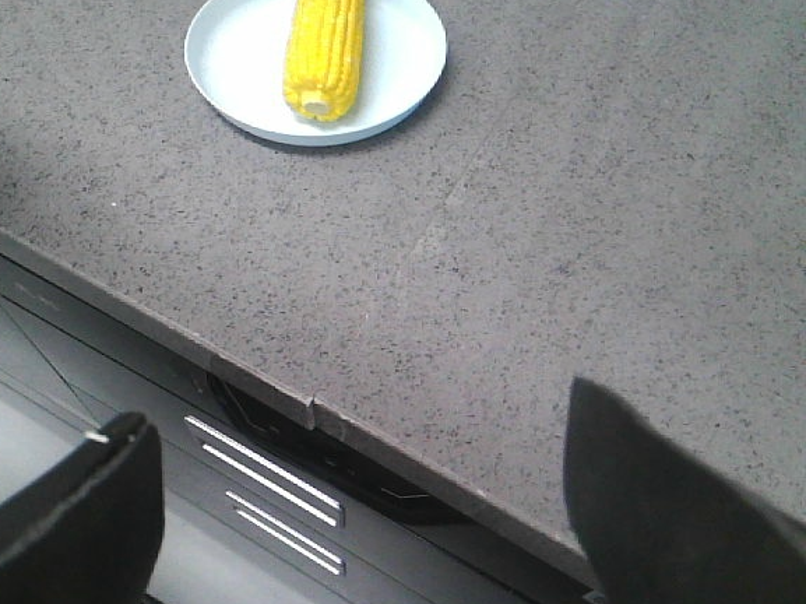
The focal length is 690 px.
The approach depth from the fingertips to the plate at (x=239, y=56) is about 0.425 metres.
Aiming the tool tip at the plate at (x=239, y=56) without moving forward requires 0.090 metres to the left and 0.039 metres up.
